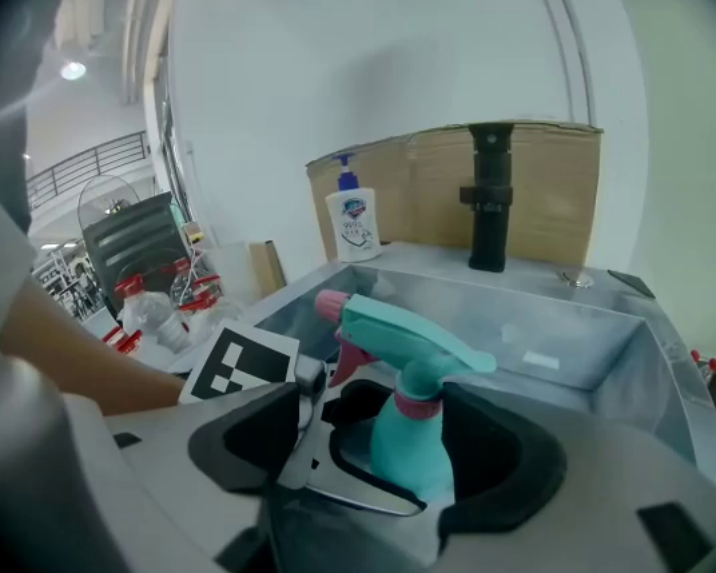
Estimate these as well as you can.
Measured from the camera, the closer of the spot at (x=401, y=283) and the black faucet @ (x=486, y=214) is the black faucet @ (x=486, y=214).
As for the cardboard sheet @ (x=413, y=194) and the white soap dispenser @ (x=354, y=222), the farther away is the cardboard sheet.
Out of the spot at (x=290, y=182) and the spot at (x=468, y=219), closest to the camera is the spot at (x=468, y=219).
The straight-line distance between the white soap dispenser @ (x=354, y=222) and the cardboard sheet @ (x=413, y=194) is 144 millimeters.
The vector from the black faucet @ (x=486, y=214) to the spot at (x=490, y=319) has a length of 134 millimeters.
In camera coordinates, the spot at (x=197, y=230) has a depth of 1630 millimeters.
The spot at (x=388, y=150) sits 347 millimeters from the camera.
The real-world distance between the spot at (x=468, y=219) and the spot at (x=388, y=150) is approximately 206 millimeters.
